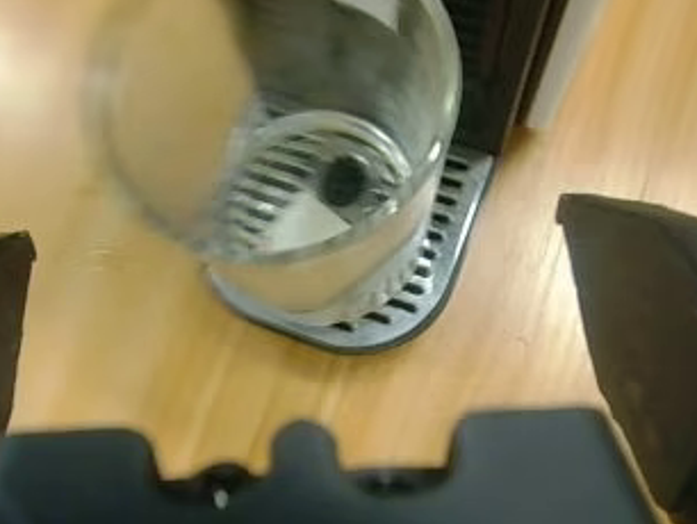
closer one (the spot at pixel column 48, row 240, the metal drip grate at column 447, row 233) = The metal drip grate at column 447, row 233
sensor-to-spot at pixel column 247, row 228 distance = 212 mm
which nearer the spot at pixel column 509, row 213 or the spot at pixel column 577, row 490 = The spot at pixel column 577, row 490
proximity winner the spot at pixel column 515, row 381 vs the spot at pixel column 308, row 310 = The spot at pixel column 308, row 310
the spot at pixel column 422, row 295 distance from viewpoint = 203 mm
